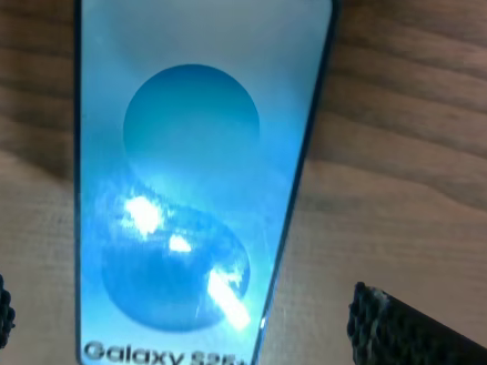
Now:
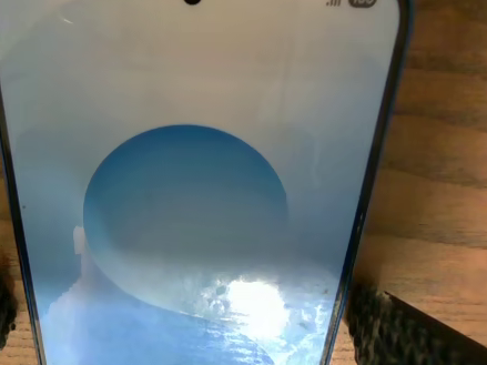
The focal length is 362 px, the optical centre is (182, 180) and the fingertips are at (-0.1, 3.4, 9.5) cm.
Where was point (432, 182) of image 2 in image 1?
[357, 124]
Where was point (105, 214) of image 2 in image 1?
[139, 123]
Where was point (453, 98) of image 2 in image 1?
[370, 66]
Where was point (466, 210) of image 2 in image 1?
[380, 146]
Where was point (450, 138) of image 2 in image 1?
[369, 93]
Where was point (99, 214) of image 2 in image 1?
[134, 127]
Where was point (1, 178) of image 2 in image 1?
[68, 97]
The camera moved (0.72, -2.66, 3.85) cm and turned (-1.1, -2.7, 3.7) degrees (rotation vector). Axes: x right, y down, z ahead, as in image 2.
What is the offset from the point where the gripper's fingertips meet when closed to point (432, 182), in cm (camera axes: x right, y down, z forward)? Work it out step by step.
Match in image 1: (357, 124)
Lens distortion: small
Corrected for the turn = (357, 124) rotated by (1.1, 2.7, -3.7) degrees = (375, 103)
Disparity in y = 103 - 182 = -79 px
Pixels from centre = 103 - 180 = -77 px
Depth = (focal length · move down - pixels from centre · move ahead) / disparity = (362 · (-2.66) - (-77) · 3.85) / (-79) = (-962.92 - (-296.45)) / (-79) = -666.47 / (-79) = 8.4 cm
Right of the camera = (x - centre x) · depth / focal length = (432 - 182) · 8.4 / 362 = 5.8 cm
Down from the camera = (y - centre y) · depth / focal length = (182 - 180) · 8.4 / 362 = 0.0 cm
Offset = (right, down, depth) - fingertips = (5.8, 0.0, 8.4) - (-0.1, 3.4, 9.5) = (5.9, -3.4, -1.1) cm
Between the fingers? no
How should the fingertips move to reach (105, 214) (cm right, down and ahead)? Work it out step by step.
Match in image 1: (139, 123)
Lens distortion: small
Corrected for the turn = (139, 123) rotated by (1.1, 2.7, -3.7) degrees = (152, 118)
Disparity in y = 118 - 214 = -96 px
Pixels from centre = 118 - 180 = -62 px
Depth = (focal length · move down - pixels from centre · move ahead) / disparity = (362 · (-2.66) - (-62) · 3.85) / (-96) = (-962.92 - (-238.7)) / (-96) = -724.22 / (-96) = 7.5 cm
Right of the camera = (x - centre x) · depth / focal length = (105 - 182) · 7.5 / 362 = -1.6 cm
Down from the camera = (y - centre y) · depth / focal length = (214 - 180) · 7.5 / 362 = 0.7 cm
Offset = (right, down, depth) - fingertips = (-1.6, 0.7, 7.5) - (-0.1, 3.4, 9.5) = (-1.5, -2.7, -2.0) cm
Between the fingers? no
